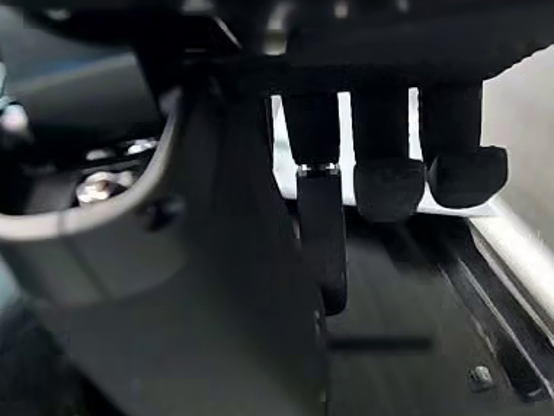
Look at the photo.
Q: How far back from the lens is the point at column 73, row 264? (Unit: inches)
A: 2.2
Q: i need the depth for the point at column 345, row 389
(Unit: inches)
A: 8.6
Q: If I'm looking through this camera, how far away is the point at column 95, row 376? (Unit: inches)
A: 2.8
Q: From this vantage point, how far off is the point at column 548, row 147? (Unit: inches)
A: 22.5
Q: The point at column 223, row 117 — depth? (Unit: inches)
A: 2.8
